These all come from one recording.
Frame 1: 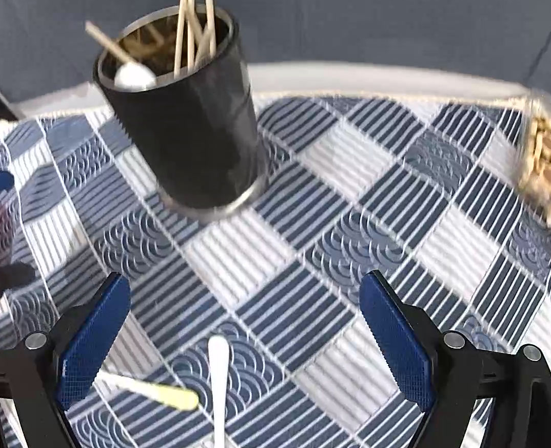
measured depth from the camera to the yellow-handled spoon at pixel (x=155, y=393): 0.213 metres.
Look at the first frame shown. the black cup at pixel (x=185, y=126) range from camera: 0.185 metres.
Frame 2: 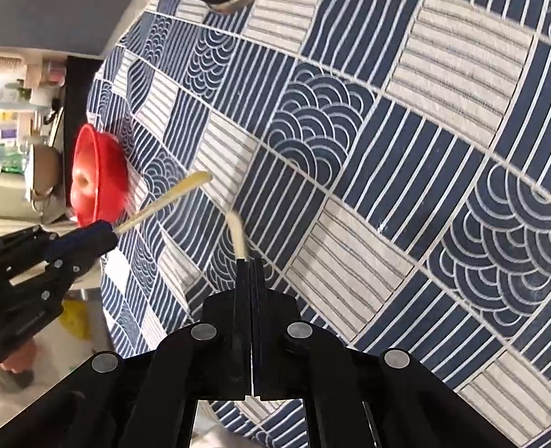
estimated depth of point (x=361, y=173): 0.184 metres.
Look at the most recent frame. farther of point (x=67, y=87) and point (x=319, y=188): Point (x=67, y=87).
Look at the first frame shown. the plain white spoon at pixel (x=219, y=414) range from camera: 0.210 metres.
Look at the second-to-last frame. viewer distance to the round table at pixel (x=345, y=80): 0.360 metres.
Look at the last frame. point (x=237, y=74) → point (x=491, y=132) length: 0.200 metres.
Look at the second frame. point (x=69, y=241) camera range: 0.208 metres.
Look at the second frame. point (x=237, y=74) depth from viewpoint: 0.242 metres.
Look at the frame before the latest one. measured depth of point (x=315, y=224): 0.279 metres.
